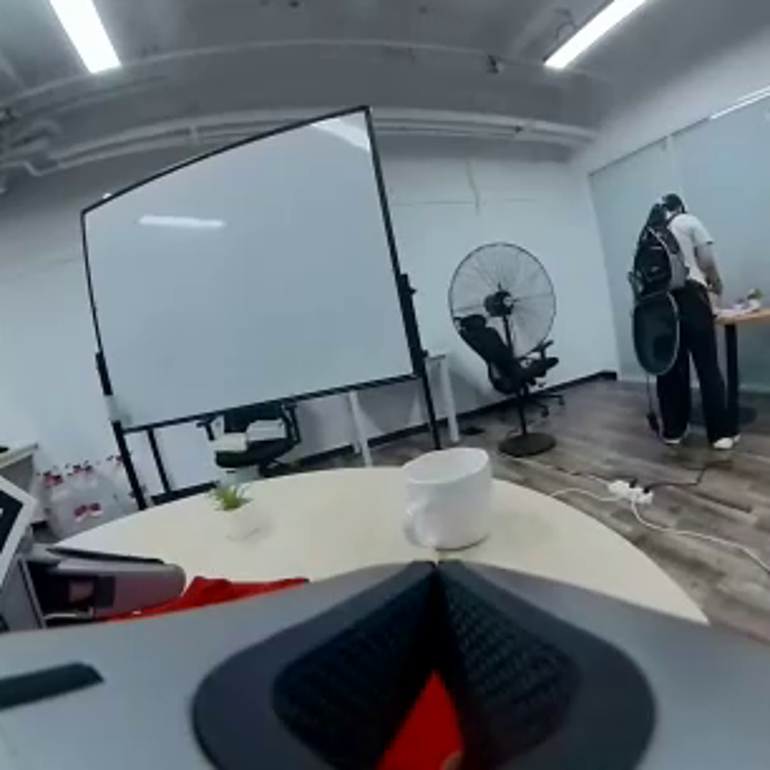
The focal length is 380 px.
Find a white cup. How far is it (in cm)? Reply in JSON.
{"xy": [444, 484], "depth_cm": 37.2}
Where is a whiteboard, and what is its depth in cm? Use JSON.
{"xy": [242, 273], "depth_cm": 112.9}
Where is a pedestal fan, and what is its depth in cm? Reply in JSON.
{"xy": [502, 295], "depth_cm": 249.3}
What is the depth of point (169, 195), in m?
1.078
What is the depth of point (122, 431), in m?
1.216
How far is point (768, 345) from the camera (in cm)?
249.1
